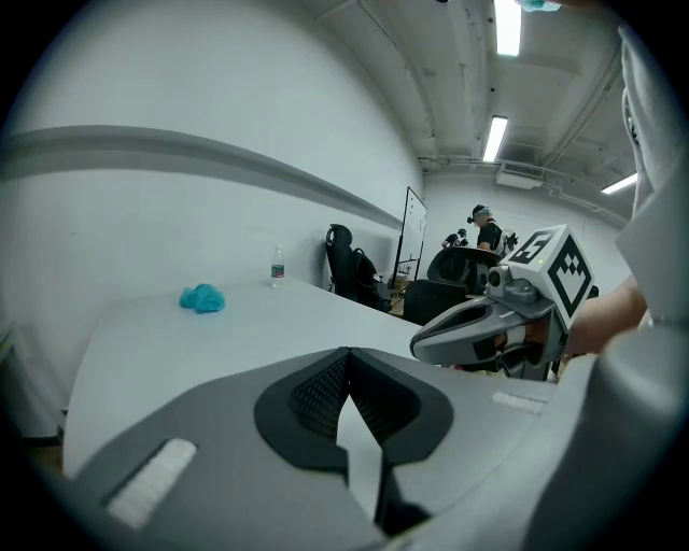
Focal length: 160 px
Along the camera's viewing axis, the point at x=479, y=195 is 306 cm out.
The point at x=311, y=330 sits 50 cm from the camera.
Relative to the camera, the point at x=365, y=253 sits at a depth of 221 cm.
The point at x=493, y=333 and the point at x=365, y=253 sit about 213 cm from each other.
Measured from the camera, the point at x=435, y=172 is 353 cm away.
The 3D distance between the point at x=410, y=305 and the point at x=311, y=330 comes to 41 cm.
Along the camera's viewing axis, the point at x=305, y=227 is 129 cm out.
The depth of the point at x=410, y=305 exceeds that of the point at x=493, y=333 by 55 cm.
